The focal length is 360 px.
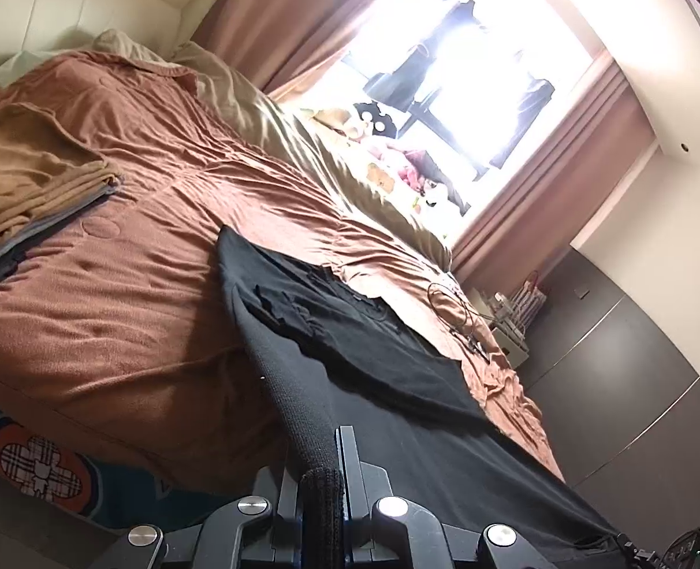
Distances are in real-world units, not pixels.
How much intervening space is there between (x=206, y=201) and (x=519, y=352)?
1.94 meters

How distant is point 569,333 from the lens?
6.132 ft

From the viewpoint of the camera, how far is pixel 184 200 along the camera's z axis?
1.991 ft

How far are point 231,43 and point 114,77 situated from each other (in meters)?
0.93

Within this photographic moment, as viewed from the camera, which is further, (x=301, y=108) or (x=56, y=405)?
(x=301, y=108)

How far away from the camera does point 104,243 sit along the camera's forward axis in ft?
1.20

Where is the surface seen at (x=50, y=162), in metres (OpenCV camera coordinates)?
(-0.346, -0.167, 0.293)

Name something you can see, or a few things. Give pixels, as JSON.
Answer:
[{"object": "black garment", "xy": [373, 347]}]

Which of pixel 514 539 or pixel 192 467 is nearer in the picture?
pixel 514 539

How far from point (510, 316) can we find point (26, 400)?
221.7 cm

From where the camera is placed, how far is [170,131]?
31.21 inches

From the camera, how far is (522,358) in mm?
1983

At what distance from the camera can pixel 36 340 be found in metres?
0.21

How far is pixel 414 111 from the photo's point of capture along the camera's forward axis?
217.4 centimetres

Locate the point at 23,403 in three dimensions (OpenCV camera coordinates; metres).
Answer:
(-0.264, 0.084, 0.182)

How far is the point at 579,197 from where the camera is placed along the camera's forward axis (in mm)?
1955

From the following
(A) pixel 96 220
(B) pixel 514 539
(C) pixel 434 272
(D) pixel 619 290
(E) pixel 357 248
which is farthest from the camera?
(D) pixel 619 290

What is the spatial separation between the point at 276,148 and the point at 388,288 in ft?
2.07
